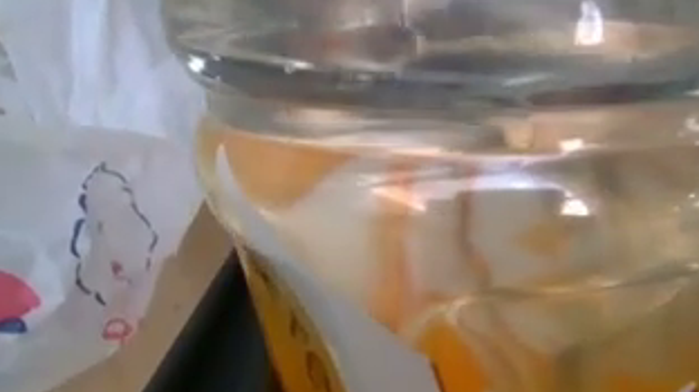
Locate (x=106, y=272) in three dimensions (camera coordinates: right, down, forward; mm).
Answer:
(-81, 26, 256)

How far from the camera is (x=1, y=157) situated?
22.8 centimetres

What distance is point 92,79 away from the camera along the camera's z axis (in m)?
0.361

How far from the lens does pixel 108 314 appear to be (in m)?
0.258

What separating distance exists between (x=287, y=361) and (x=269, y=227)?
1.9 cm

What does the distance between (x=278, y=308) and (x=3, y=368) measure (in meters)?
0.169

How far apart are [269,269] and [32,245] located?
16.9 cm

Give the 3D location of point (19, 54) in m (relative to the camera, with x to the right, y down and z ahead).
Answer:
(-0.147, -0.062, 0.353)

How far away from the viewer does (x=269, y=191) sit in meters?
0.075

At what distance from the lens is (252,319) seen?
0.097 meters

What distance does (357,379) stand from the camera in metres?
0.076

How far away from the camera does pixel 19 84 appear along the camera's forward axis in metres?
0.347

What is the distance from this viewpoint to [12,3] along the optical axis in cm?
35.8

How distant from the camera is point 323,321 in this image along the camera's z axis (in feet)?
0.246

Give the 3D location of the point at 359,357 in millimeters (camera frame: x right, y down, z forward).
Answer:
(1, 17, 75)

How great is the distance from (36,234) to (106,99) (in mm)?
144
